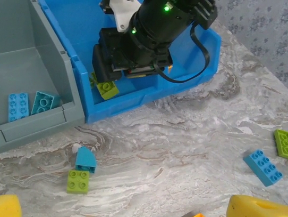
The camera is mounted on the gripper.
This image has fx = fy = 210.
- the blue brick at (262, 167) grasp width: 3.7 centimetres
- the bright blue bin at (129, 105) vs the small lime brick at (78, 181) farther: the bright blue bin
